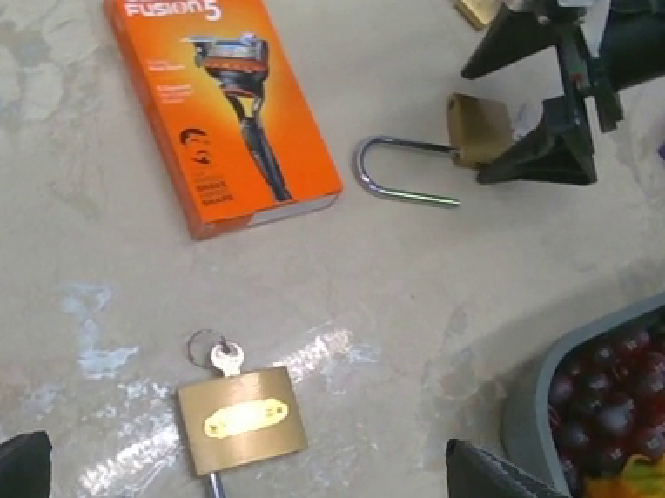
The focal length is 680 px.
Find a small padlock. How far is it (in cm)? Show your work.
Position in the image: (242, 420)
Opposite edges: (222, 344), (252, 461)
Size in pixels = √((252 − 222)² + (461 − 344)²) = 121 px
True size ≈ 7.0 cm
Distance = focal length × true size / size in pixels = 680 × 7.0 / 121 = 39.3 cm
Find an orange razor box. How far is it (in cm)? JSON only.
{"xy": [246, 155], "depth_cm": 42.0}
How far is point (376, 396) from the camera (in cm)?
42.6
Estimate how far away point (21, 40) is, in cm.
41.9
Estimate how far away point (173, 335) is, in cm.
39.6
